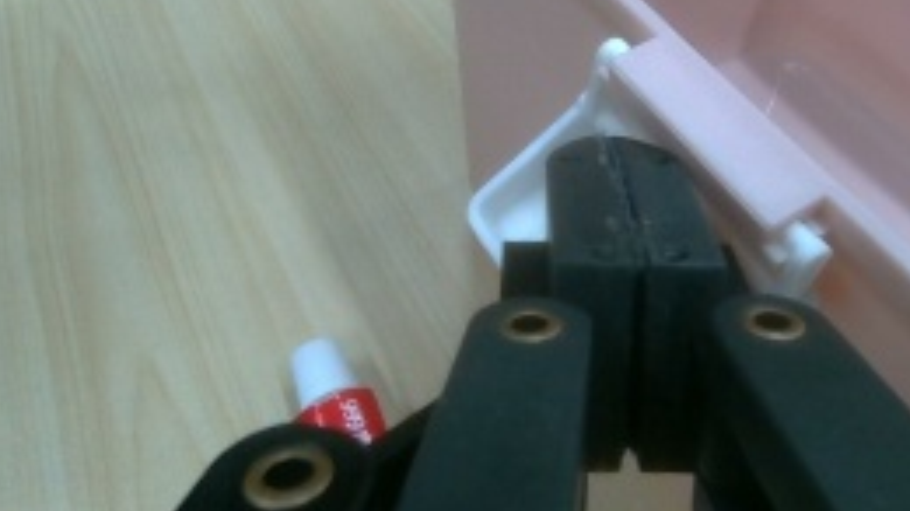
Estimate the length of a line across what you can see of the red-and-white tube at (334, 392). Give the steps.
Real size ≈ 1.8 cm
Edge pixels: (299, 392), (369, 392)
Apparent size = 369 - 299 = 70 px
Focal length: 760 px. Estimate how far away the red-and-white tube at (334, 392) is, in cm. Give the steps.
Depth = focal length * real size / apparent size = 760 * 1.8 / 70 = 19.5 cm
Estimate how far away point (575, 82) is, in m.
0.127
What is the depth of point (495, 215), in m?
0.098
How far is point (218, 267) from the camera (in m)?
0.224
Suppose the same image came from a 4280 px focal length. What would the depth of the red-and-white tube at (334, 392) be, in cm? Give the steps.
Depth = focal length * real size / apparent size = 4280 * 1.8 / 70 = 110.1 cm
